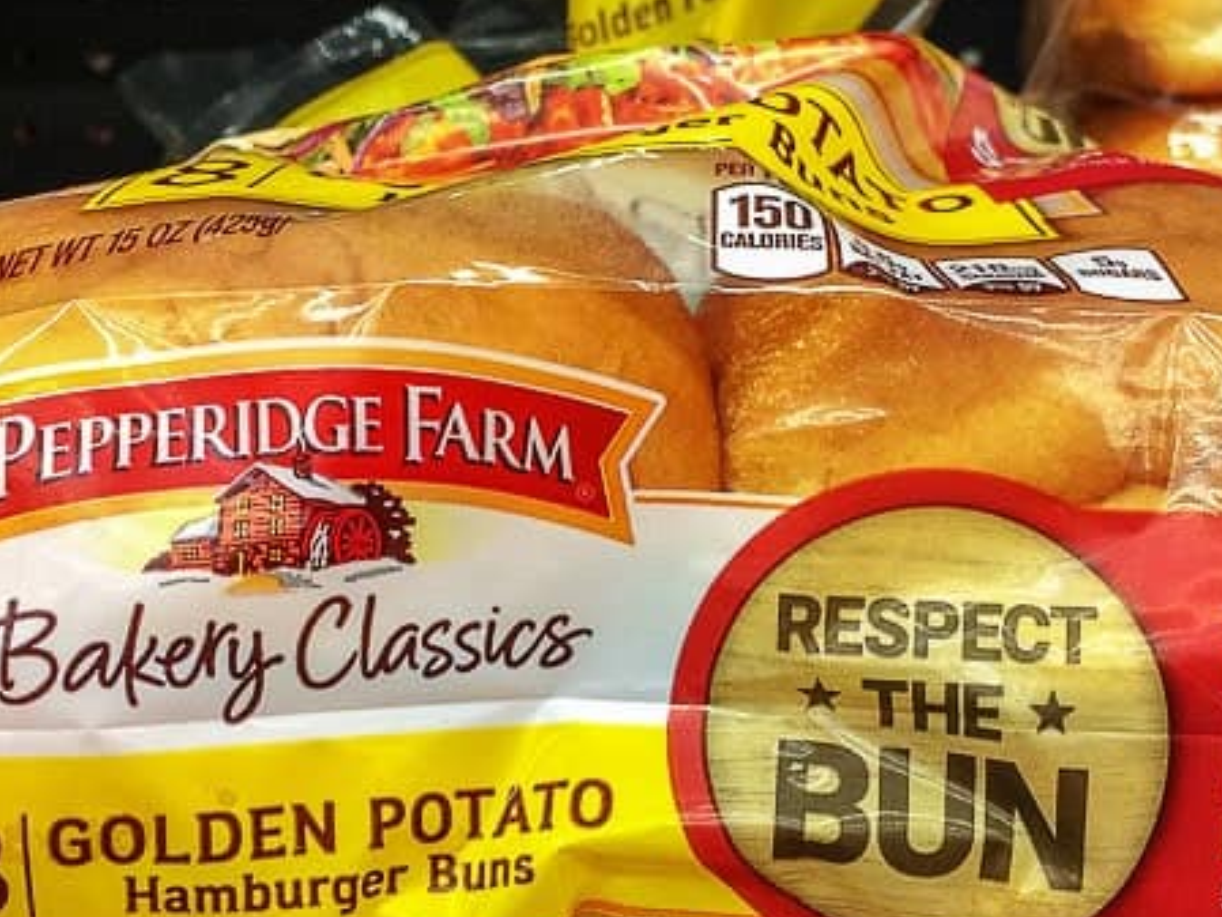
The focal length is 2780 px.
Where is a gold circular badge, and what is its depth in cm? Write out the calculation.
Position in the image: (926, 733)
Edge pixels: (703, 608), (1138, 853)
Size in pixels = √((1138 - 703)² + (853 - 608)²) = 499 px
Actual size ≈ 5.7 cm
Depth = focal length · actual size / size in pixels = 2780 · 5.7 / 499 = 31.8 cm
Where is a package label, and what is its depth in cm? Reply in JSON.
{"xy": [654, 700], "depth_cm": 31.7}
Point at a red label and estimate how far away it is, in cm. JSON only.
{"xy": [1095, 676], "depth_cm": 31.5}
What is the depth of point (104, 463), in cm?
31.5
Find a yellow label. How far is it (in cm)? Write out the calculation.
Position in the image: (757, 131)
Edge pixels: (104, 189), (1035, 205)
Size in pixels = √((1035 - 104)² + (205 - 189)²) = 931 px
Actual size ≈ 11.8 cm
Depth = focal length · actual size / size in pixels = 2780 · 11.8 / 931 = 35.2 cm
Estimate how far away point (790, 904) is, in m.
0.319
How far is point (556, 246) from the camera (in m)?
0.336
